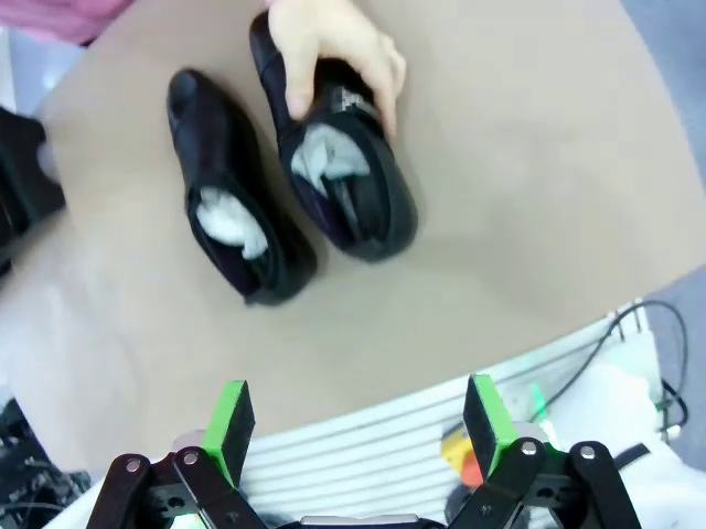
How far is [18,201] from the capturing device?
40.6 cm

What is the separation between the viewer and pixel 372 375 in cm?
41.9

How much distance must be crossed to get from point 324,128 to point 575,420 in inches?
17.90

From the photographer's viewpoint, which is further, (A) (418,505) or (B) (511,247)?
(A) (418,505)

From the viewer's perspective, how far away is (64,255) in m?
0.492

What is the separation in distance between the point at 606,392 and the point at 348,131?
0.452 metres

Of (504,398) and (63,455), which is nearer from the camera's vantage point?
(504,398)

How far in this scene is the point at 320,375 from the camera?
433 millimetres

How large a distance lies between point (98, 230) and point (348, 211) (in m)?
0.370

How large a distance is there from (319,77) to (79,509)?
6.592 ft

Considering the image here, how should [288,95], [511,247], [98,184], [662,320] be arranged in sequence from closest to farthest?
[288,95] < [511,247] < [98,184] < [662,320]

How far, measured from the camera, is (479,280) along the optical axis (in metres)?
0.374

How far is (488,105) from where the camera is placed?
338mm

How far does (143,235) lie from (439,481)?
57.0 cm

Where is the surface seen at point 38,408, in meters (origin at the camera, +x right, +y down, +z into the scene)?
(-0.643, 0.277, 0.602)

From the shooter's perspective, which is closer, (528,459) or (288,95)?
(528,459)

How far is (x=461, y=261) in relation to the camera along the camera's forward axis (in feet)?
1.228

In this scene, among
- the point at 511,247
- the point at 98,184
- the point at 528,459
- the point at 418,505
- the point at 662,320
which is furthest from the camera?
the point at 418,505

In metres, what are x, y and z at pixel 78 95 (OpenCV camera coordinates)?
(-0.389, -0.252, 0.433)

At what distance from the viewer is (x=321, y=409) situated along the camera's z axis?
44.2cm

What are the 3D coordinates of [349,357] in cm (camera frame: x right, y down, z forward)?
(-0.4, 9.0, 42.1)

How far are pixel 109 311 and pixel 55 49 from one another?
204.2cm

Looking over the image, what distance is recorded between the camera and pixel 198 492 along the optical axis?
81 millimetres
